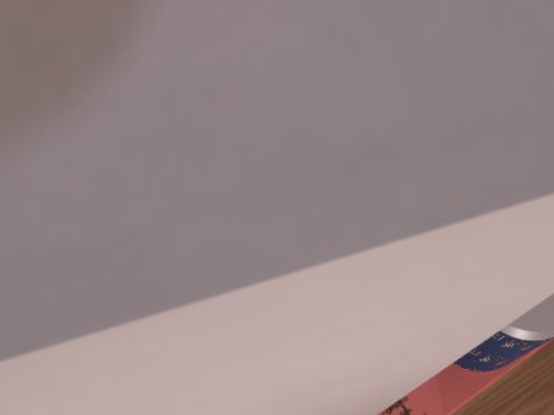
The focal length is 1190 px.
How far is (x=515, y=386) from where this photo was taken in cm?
140.1

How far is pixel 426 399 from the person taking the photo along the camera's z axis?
76.6 cm

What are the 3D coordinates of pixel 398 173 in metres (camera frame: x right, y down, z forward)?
(0.022, -0.006, 0.219)

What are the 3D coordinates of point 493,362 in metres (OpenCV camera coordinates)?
(0.131, 0.094, 0.734)

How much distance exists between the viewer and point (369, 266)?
0.755 feet

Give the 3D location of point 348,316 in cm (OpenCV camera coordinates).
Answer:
(1.7, 2.6, 28.4)

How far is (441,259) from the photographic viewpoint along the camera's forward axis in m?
0.249

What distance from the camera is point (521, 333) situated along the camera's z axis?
2.160ft

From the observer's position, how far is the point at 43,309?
20.6 centimetres

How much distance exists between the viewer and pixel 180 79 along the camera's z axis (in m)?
0.221

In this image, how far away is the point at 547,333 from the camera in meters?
0.660

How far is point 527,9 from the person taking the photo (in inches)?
9.10
